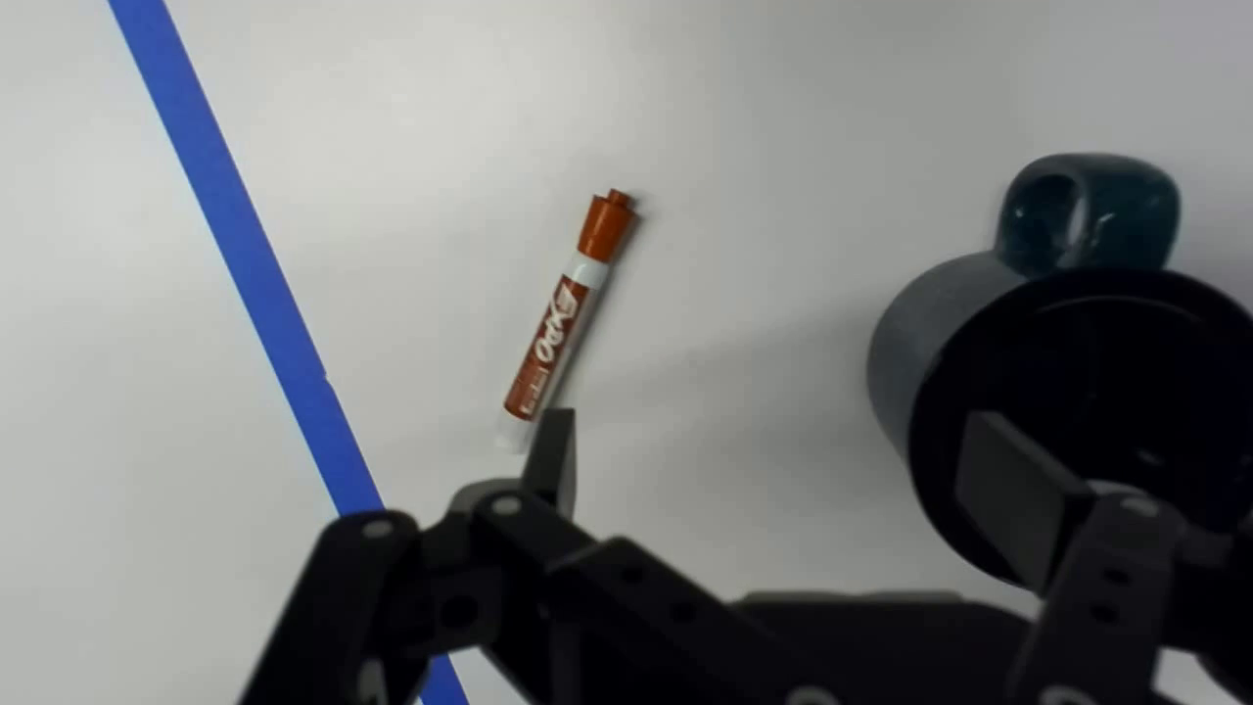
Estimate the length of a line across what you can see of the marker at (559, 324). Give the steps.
Actual span ≈ 12.6 cm
Edges: (503, 447), (620, 192)
Span in pixels = sqrt((620 - 503)^2 + (447 - 192)^2) = 281 px
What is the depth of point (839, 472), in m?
0.315
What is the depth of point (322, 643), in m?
0.085
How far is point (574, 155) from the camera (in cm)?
29.3
